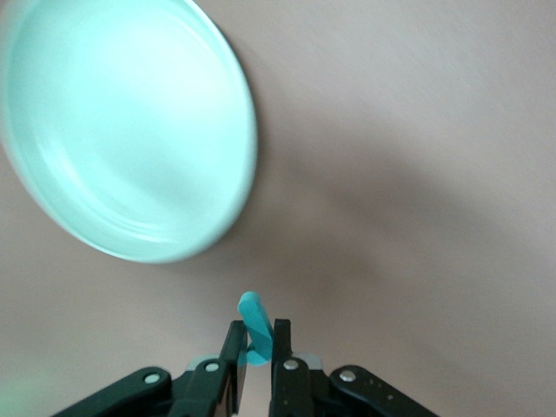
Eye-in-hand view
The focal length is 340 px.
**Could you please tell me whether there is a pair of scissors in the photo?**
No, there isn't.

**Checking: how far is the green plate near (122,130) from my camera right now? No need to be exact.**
248 mm

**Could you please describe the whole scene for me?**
A round, shallow mint-green dish, partly cut off at the upper left, is seen against a plain greyish-beige surface. At the bottom, the black jaws of a gripper are closed around a small turquoise object with a rounded end. A soft, dark shadow spreads over the surface to the right of the dish.

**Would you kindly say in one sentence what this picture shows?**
It shows a black gripper holding a small turquoise object near a mint-green dish on a plain greyish-beige surface.

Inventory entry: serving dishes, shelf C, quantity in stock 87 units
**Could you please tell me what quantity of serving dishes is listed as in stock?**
87 units

